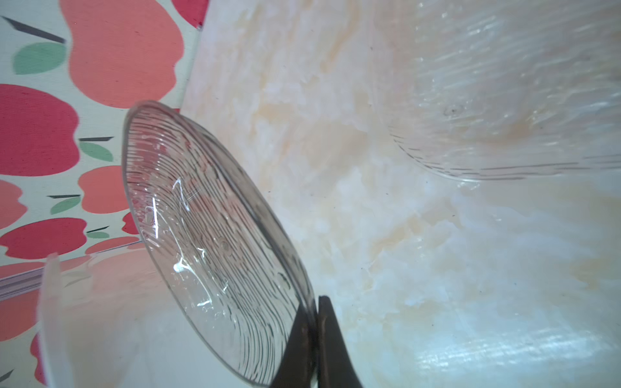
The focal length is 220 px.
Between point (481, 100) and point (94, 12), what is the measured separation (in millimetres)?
443

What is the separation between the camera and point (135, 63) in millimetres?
346

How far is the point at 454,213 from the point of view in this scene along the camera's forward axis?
137 mm

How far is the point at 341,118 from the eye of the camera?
0.587ft

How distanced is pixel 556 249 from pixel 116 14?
0.49 m

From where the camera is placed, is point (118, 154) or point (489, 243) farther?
point (118, 154)

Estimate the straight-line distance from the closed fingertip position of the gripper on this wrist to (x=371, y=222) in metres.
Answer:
0.10

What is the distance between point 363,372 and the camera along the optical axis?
199 mm

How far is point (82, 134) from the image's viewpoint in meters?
0.39

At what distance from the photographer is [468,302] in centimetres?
13.9

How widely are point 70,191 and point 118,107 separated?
24.1 cm

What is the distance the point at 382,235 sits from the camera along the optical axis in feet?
0.56

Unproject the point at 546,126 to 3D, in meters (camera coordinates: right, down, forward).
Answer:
(0.116, -0.028, 0.107)

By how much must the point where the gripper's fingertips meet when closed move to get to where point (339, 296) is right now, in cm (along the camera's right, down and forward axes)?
(2.6, 4.4, 11.0)

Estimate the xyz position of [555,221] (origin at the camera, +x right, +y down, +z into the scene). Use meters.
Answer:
(0.123, 0.016, 0.110)

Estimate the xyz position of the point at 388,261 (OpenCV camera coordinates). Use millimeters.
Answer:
(60, 53, 169)

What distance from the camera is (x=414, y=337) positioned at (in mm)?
164

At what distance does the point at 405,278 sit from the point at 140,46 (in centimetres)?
46.0

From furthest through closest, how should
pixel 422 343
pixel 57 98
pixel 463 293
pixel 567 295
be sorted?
pixel 57 98
pixel 422 343
pixel 463 293
pixel 567 295

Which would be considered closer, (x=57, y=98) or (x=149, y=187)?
(x=149, y=187)

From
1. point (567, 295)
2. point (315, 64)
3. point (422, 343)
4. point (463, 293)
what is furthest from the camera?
point (315, 64)

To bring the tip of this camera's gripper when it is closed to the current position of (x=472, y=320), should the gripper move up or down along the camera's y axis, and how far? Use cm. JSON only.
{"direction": "down", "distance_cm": 2.8}

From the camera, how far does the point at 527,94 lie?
0.360ft

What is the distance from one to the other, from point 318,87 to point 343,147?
5.5 cm

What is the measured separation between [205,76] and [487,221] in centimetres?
35.4

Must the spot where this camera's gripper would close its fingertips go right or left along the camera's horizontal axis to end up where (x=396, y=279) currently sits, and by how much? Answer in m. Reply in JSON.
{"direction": "right", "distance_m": 0.065}

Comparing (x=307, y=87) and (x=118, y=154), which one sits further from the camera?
(x=118, y=154)
